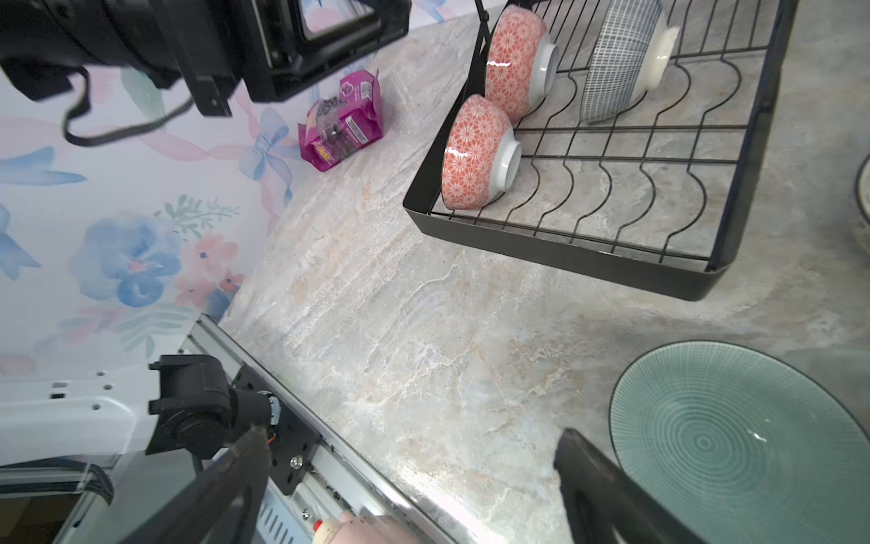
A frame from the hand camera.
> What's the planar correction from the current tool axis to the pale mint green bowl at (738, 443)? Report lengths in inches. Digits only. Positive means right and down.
(8.7, 4.1)
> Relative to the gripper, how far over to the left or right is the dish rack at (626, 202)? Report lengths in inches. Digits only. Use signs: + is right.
8.6
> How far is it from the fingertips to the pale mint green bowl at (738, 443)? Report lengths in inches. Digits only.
10.1
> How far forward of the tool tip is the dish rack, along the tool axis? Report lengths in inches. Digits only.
10.0
